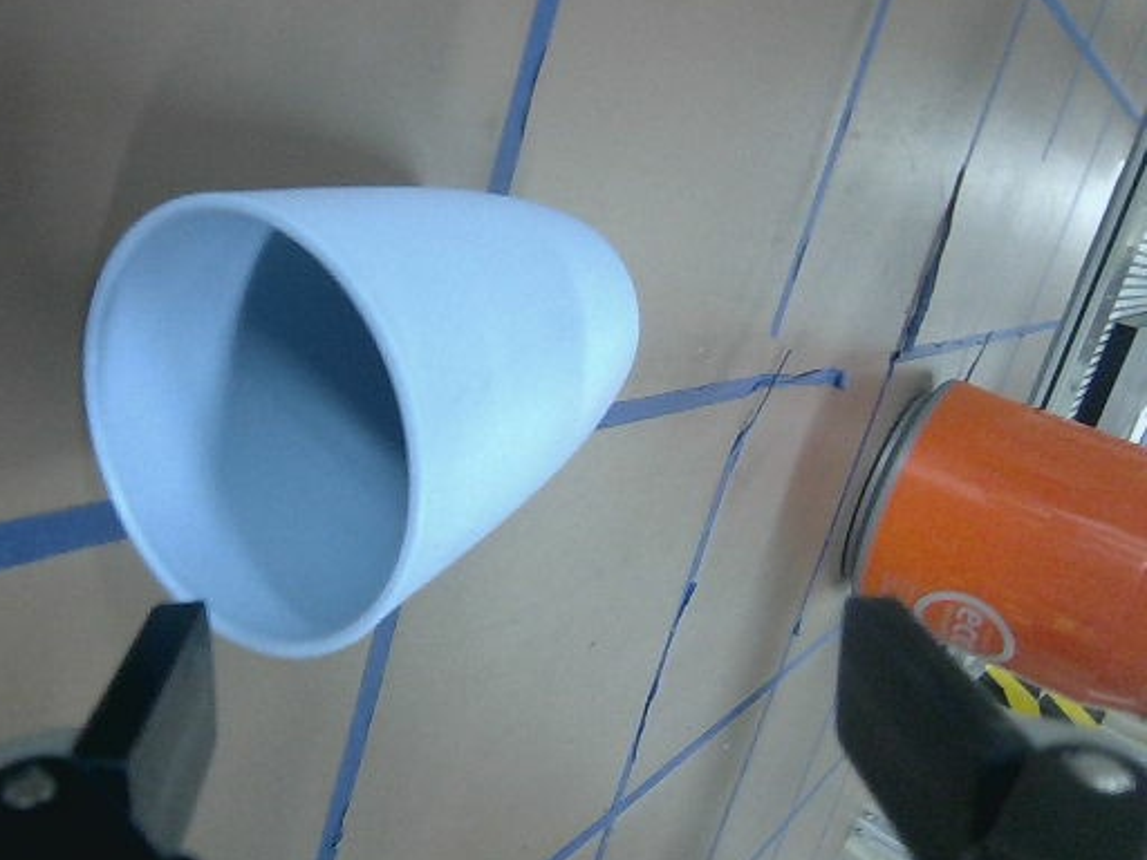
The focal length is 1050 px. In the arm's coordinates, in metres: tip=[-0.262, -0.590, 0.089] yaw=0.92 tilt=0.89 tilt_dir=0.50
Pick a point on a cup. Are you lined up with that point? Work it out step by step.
Cup: pixel (442, 341)
Spot straight below the gripper: (208, 425)
Gap right in the picture ≈ 0.007 m
Gap up in the picture ≈ 0.038 m
Picture right, in the arm's axes = (cos(yaw), sin(yaw)) = (cos(0.92), sin(0.92)) = (0.606, 0.796)
Picture up, in the arm's axes = (-sin(yaw), cos(yaw)) = (-0.796, 0.606)
Move = gap right * picture right + gap up * picture up = 0.007 * (0.606, 0.796) + 0.038 * (-0.796, 0.606) = (-0.026, 0.029) m
Goal = tip + move = (-0.262, -0.590) + (-0.026, 0.029) = (-0.288, -0.561) m
Distance to move = sqrt((-0.026)^2 + 0.029^2) = 0.039 m
Lined up (within 0.02 m)? 0.039 >= 0.02, so no
